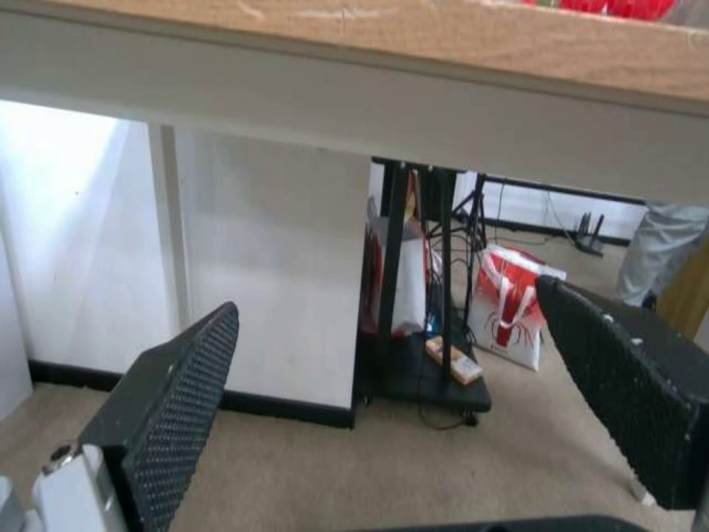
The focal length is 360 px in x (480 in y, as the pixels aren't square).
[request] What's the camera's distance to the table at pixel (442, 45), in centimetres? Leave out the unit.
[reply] 15.4
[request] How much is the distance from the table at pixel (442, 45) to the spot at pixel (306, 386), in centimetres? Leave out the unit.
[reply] 90.4
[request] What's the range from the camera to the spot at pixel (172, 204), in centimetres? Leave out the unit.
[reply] 76.0
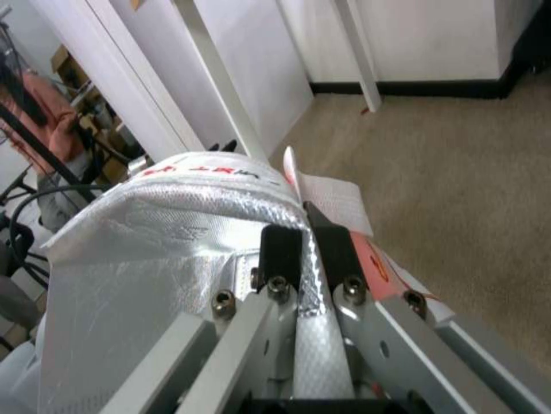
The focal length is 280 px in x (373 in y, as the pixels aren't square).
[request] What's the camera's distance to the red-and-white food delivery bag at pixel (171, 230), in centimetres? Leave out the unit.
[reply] 17.0
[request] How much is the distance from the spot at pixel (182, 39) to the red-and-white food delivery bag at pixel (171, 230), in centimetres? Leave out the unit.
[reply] 115.9
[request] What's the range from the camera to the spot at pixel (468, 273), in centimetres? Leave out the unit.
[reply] 62.1
